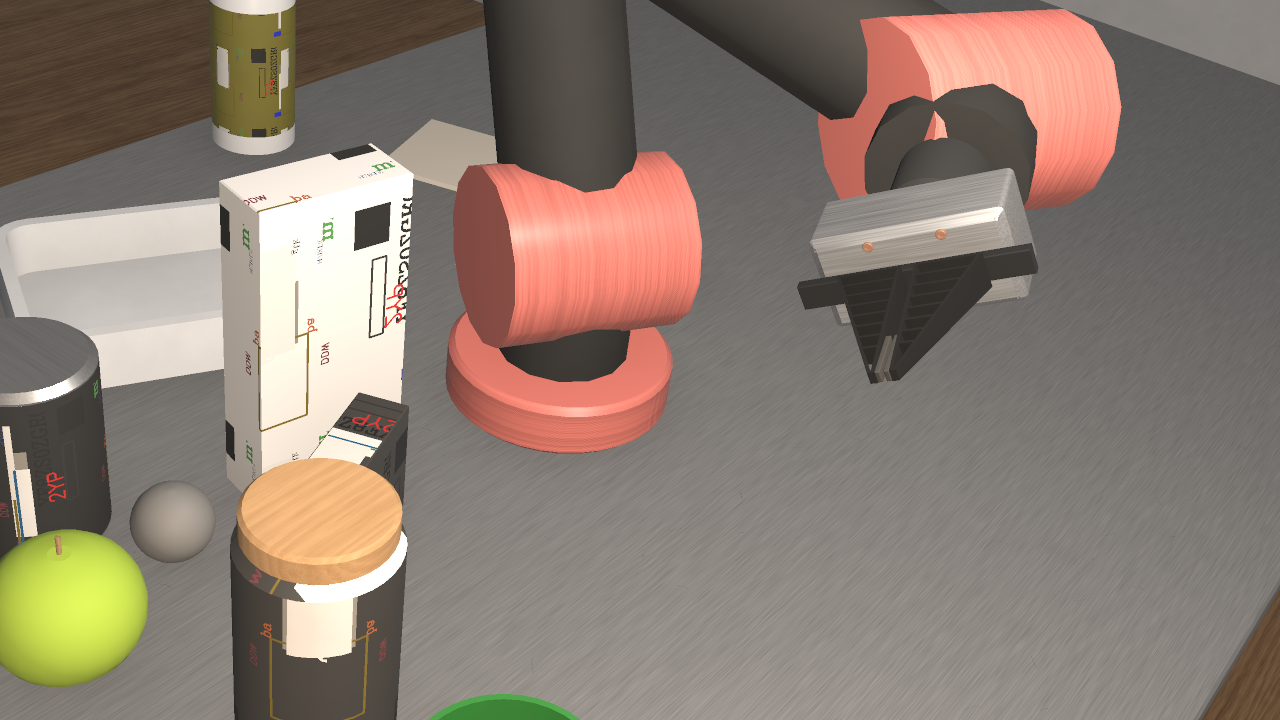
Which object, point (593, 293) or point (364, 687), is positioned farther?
point (593, 293)

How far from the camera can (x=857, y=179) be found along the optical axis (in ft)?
2.612

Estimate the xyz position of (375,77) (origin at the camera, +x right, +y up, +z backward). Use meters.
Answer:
(-0.231, 0.247, -1.305)

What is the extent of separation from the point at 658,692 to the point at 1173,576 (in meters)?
0.337

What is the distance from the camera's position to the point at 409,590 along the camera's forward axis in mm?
790

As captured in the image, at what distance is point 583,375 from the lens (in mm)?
905

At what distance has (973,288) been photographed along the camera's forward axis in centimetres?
64.9

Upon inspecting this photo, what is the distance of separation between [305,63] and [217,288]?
2.275 meters

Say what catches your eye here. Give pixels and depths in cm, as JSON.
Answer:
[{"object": "jar", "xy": [317, 594], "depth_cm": 60.4}, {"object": "ball", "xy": [172, 521], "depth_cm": 75.7}]

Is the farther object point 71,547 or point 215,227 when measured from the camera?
point 215,227

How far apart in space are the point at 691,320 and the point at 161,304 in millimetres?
356

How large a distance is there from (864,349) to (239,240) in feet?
1.045

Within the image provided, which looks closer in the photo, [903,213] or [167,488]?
[903,213]

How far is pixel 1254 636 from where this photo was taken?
6.720 ft

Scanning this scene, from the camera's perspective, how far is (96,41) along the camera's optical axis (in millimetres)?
3105

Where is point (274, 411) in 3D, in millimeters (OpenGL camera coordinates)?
(-193, -27, -789)

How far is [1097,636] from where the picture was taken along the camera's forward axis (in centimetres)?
83.3

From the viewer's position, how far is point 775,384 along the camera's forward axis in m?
0.996
